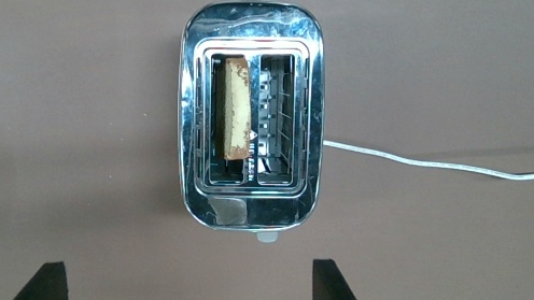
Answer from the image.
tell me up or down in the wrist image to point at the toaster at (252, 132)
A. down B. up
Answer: B. up
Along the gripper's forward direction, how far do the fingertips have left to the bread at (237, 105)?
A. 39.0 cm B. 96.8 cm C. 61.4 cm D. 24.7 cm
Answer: D. 24.7 cm
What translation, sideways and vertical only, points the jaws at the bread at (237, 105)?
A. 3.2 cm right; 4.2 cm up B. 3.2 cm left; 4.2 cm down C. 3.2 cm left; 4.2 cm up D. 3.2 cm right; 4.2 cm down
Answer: A. 3.2 cm right; 4.2 cm up
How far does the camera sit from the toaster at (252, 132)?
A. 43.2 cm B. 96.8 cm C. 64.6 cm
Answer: A. 43.2 cm
